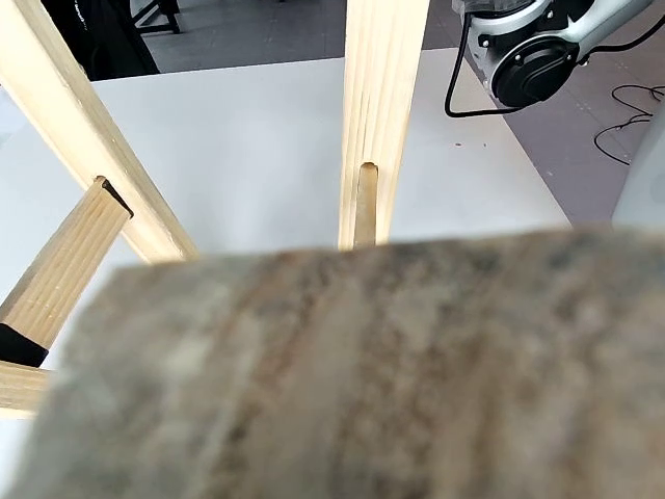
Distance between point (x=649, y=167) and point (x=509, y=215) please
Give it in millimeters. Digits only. 118
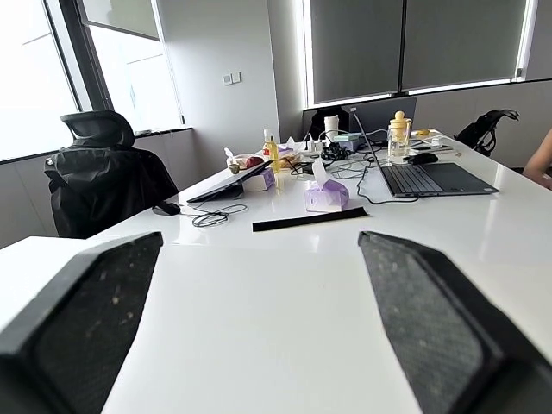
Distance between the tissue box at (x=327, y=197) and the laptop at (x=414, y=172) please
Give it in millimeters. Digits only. 417
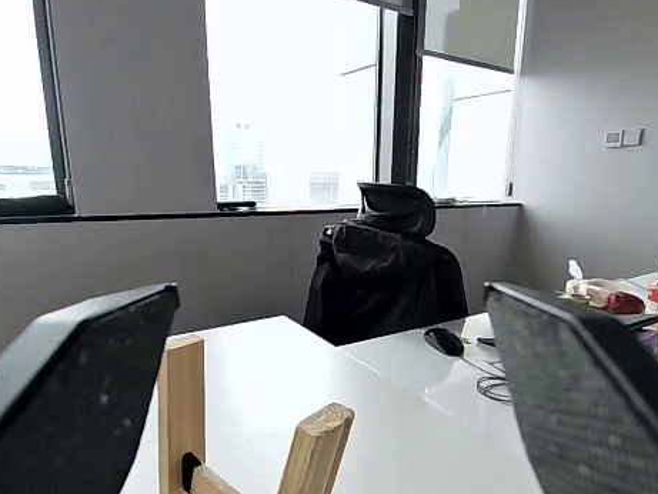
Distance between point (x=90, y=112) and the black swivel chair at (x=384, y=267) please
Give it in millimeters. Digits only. 1073
